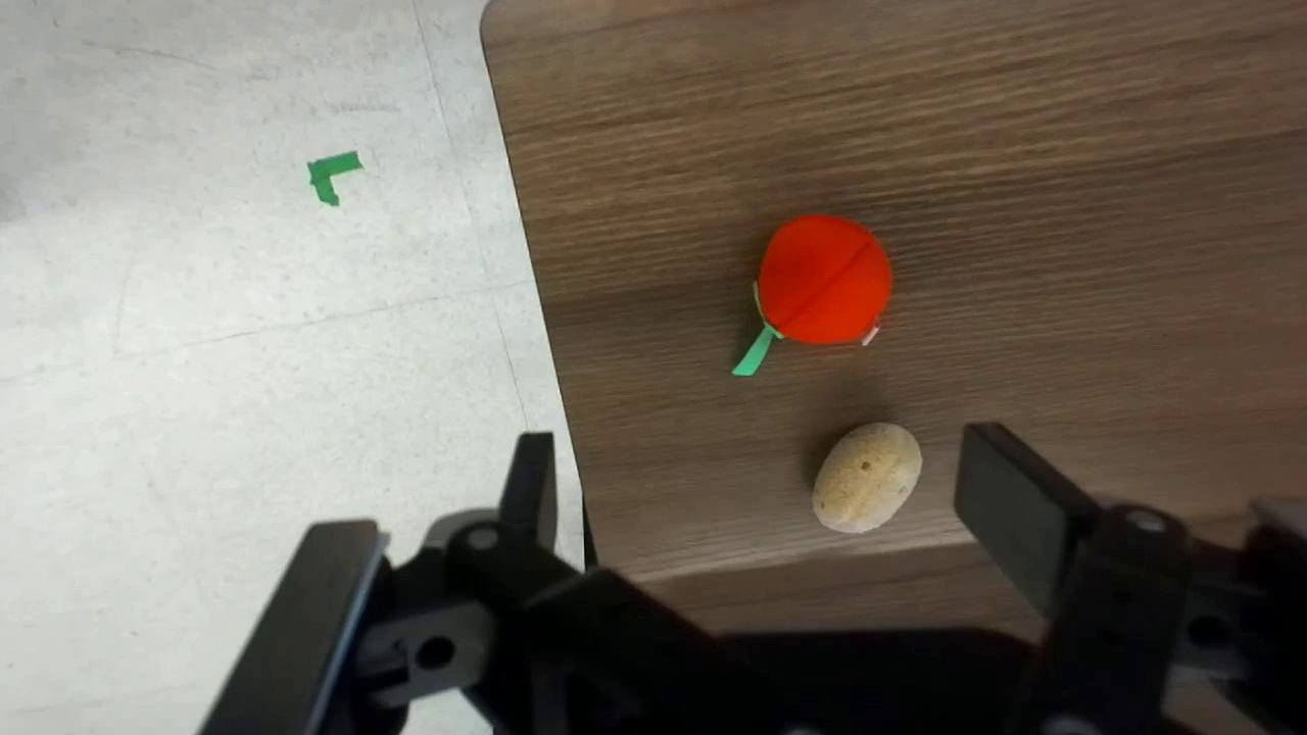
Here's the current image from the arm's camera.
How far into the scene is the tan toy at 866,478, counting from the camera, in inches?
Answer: Roughly 13.6 in.
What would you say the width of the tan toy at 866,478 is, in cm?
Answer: 4.3 cm or so.
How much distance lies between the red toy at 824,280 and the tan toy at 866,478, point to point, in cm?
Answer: I get 9.6 cm.
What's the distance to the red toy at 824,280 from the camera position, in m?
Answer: The depth is 0.317 m.
